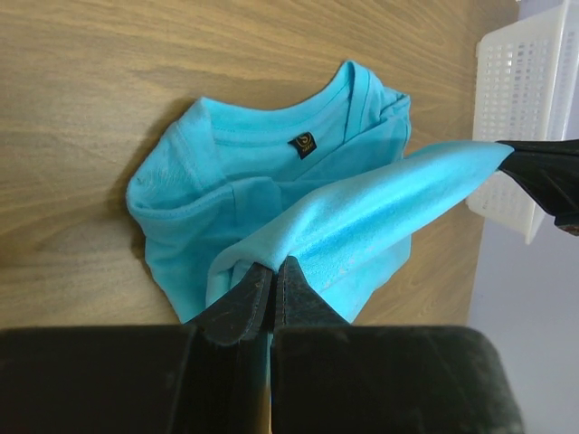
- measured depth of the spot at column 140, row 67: 7 in
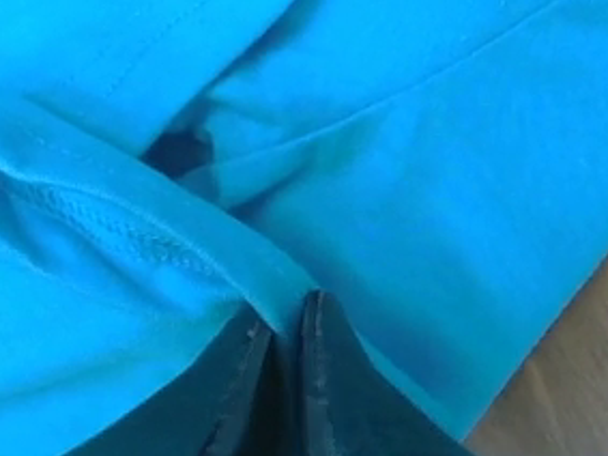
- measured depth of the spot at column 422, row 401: 7 in
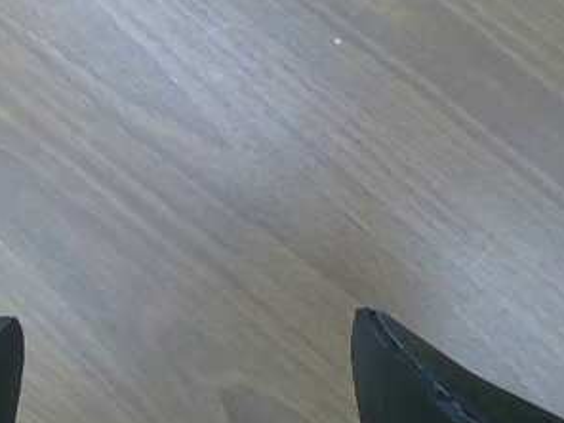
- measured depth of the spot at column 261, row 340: 10 in
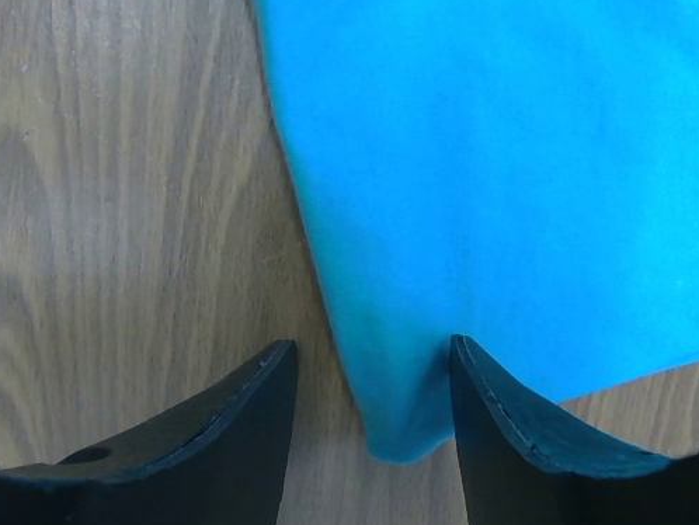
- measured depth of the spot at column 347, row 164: 6 in
